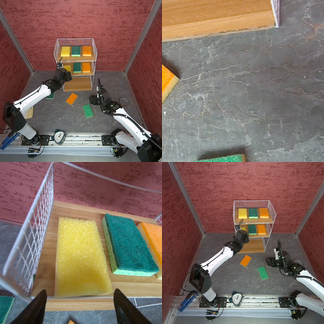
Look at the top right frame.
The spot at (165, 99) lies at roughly 30 centimeters from the camera.
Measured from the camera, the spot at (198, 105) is 29 centimeters away.
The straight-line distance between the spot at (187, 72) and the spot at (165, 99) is 5 centimeters.
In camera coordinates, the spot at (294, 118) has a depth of 25 centimeters.
